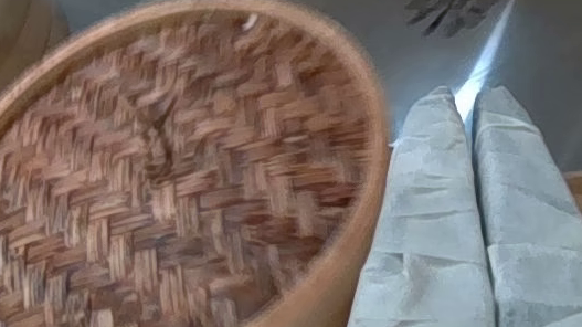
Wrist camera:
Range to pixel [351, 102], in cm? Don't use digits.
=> forty-three centimetres
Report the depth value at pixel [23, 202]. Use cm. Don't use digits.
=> forty-six centimetres
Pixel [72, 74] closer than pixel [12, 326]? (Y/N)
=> N
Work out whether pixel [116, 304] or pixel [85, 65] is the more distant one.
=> pixel [85, 65]
